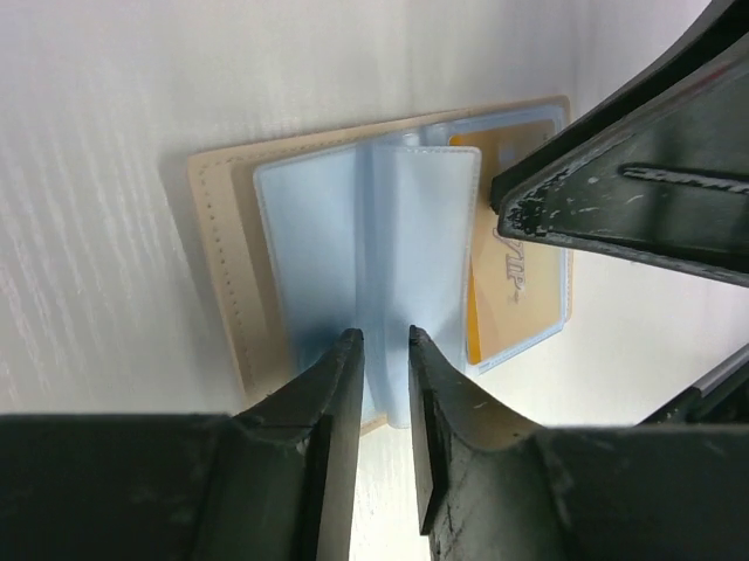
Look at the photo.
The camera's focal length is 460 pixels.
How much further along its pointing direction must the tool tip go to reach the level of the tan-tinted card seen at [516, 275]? 3.8 cm
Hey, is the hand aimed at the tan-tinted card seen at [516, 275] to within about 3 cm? no
